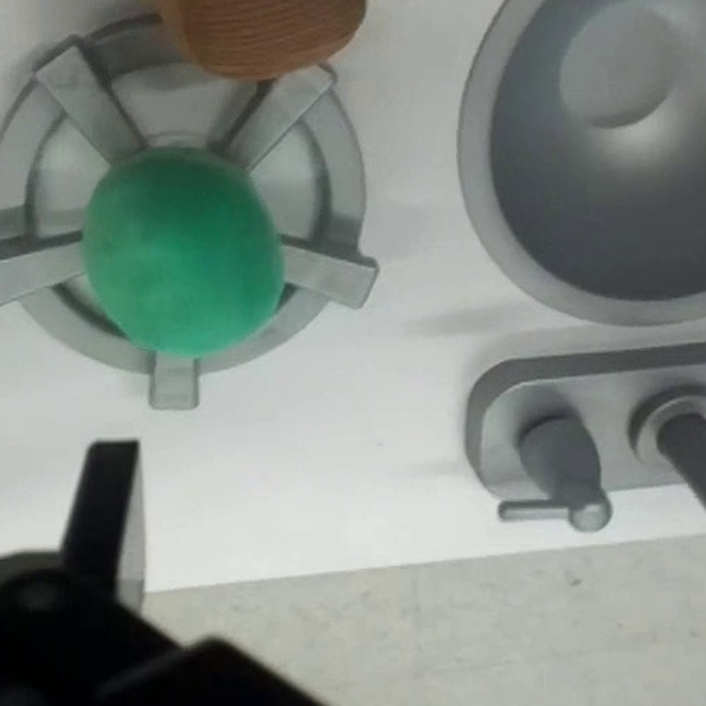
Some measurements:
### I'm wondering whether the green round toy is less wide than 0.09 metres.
Yes.

